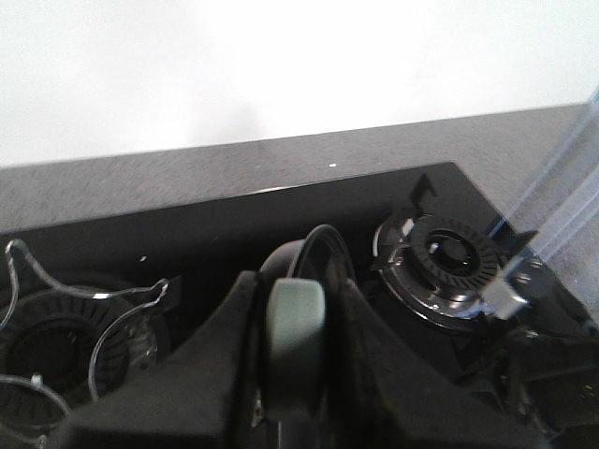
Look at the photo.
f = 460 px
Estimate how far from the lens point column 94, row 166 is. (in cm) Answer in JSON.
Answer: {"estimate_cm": 56.7}
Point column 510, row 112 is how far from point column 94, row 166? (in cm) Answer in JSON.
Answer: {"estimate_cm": 74.7}
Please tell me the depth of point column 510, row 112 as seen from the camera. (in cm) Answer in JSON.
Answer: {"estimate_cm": 89.3}
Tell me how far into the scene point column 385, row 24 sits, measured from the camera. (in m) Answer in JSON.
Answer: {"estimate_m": 0.604}
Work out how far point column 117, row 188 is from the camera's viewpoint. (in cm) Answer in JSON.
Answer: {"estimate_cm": 55.1}
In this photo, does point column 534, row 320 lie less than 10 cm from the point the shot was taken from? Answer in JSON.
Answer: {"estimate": false}
